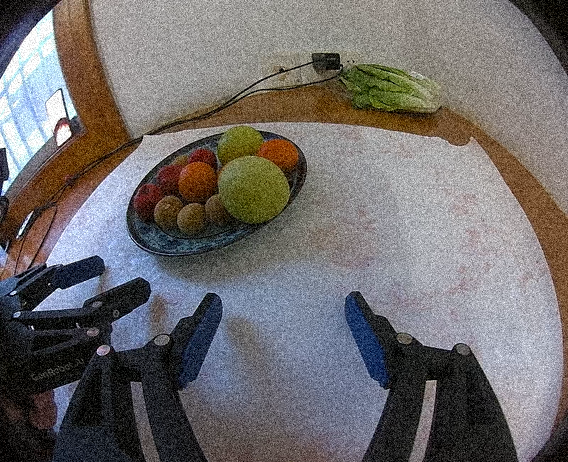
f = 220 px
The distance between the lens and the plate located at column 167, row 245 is 15 centimeters.
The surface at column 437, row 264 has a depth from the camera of 13 centimeters.
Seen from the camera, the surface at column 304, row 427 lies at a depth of 8 centimeters.
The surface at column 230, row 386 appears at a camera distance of 10 centimeters.
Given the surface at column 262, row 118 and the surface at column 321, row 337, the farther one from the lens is the surface at column 262, row 118.
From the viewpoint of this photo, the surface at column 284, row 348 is 11 centimeters away.
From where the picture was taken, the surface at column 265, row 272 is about 14 centimeters away.
